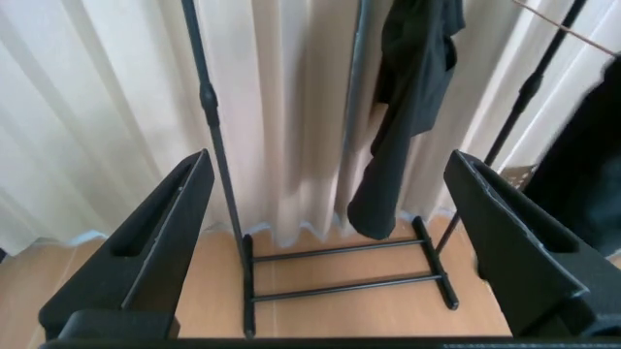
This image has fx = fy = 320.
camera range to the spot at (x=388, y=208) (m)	0.610
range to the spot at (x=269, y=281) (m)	1.267
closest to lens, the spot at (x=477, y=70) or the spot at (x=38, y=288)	spot at (x=477, y=70)
